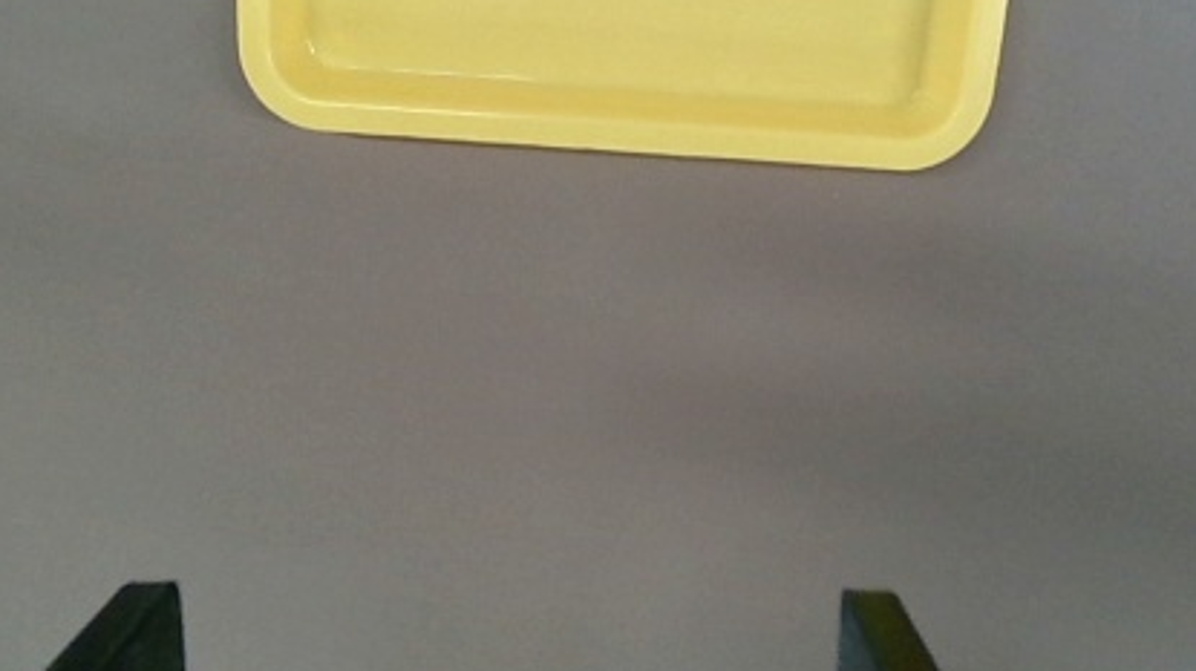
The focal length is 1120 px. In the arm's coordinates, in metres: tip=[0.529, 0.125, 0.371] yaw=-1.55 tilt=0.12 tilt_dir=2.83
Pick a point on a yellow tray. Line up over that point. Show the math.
Yellow tray: pixel (791, 4)
Going straight down, the gripper lands at: (594, 156)
Gap right in the picture ≈ 0.090 m
Gap up in the picture ≈ 0.069 m
Picture right, in the arm's axes = (cos(yaw), sin(yaw)) = (cos(-1.55), sin(-1.55)) = (0.021, -1.000)
Picture up, in the arm's axes = (-sin(yaw), cos(yaw)) = (1.000, 0.021)
Move = gap right · picture right + gap up · picture up = 0.090 · (0.021, -1.000) + 0.069 · (1.000, 0.021) = (0.071, -0.089) m
New position = tip + move = (0.529, 0.125) + (0.071, -0.089) = (0.600, 0.036) m
Distance to move = √(0.071² + (-0.089)²) = 0.114 m
Lined up to begin with (within 0.02 m)? 0.114 ≥ 0.02, so no
